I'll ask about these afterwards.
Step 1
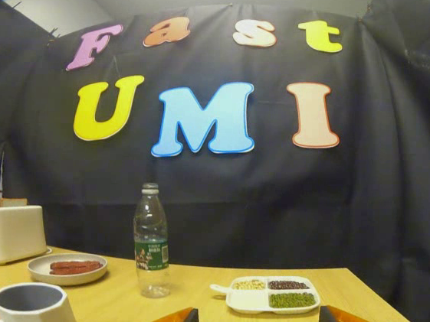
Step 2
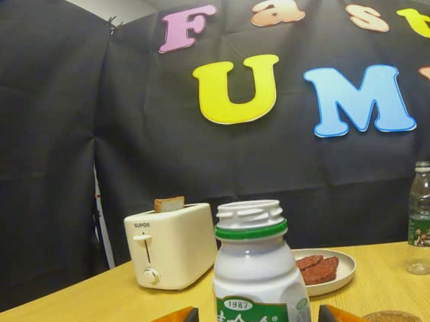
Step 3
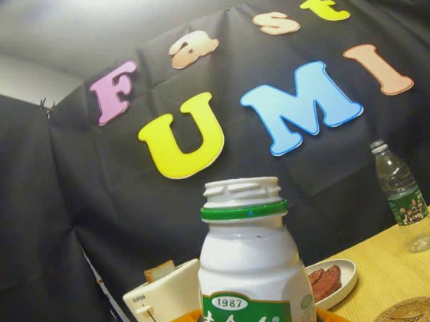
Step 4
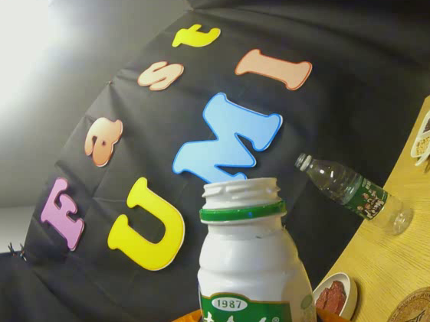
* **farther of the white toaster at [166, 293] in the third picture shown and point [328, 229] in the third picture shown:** Point [328, 229] in the third picture shown
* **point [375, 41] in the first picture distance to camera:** 79 cm
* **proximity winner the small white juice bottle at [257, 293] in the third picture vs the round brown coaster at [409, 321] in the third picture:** The small white juice bottle
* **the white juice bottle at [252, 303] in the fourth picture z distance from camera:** 8 cm
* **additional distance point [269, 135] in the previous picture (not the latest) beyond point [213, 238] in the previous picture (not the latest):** 72 cm
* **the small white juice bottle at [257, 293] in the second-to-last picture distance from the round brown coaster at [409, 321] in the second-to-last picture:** 24 cm
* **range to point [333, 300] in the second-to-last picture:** 28 cm
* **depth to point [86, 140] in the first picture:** 92 cm
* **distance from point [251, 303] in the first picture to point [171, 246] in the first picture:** 49 cm
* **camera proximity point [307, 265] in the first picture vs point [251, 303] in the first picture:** Point [251, 303] in the first picture
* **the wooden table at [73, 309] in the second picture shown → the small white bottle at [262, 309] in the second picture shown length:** 46 cm
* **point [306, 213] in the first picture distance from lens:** 72 cm
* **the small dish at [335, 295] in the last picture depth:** 36 cm
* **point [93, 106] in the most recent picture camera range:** 116 cm
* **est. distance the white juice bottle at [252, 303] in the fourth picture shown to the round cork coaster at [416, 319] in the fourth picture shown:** 24 cm
